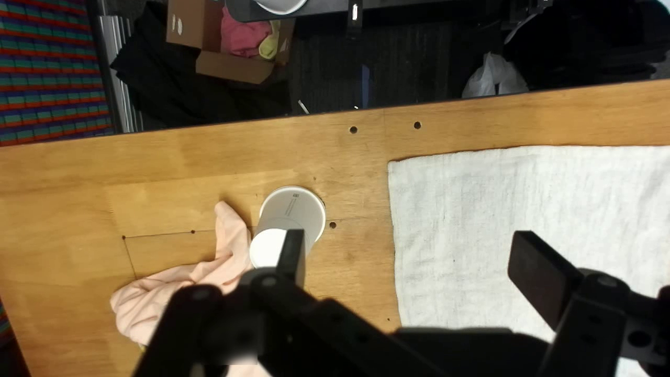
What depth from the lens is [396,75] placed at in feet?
4.63

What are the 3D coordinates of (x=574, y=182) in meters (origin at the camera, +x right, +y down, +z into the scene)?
(0.304, -0.010, 0.488)

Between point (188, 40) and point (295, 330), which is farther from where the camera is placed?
point (188, 40)

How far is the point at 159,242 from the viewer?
560 mm

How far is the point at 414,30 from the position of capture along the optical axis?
1.36 meters

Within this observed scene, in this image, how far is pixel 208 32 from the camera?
3.922 ft

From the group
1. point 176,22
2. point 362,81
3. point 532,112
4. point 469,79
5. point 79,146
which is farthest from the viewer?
point 362,81

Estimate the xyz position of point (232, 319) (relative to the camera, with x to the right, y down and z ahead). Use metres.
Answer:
(-0.030, 0.037, 0.110)

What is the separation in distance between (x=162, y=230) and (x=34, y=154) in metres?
0.20

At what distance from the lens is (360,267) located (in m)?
0.55

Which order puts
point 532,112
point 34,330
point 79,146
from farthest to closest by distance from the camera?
point 34,330, point 79,146, point 532,112

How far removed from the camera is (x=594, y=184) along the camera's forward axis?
0.49 meters

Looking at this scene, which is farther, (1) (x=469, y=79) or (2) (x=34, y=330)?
(1) (x=469, y=79)

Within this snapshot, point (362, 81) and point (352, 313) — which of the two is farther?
point (362, 81)

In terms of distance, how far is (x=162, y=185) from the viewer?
53.6cm

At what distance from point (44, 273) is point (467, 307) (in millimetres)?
636

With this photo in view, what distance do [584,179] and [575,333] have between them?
0.48 metres

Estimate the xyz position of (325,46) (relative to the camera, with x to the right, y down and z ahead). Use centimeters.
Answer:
(-3.9, -52.1, 138.7)

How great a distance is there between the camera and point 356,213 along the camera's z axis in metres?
0.53

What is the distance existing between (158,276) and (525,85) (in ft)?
3.73

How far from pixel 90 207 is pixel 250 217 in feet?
0.76

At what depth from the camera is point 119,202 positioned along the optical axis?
1.796 feet

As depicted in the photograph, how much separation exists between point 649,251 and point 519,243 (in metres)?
0.49
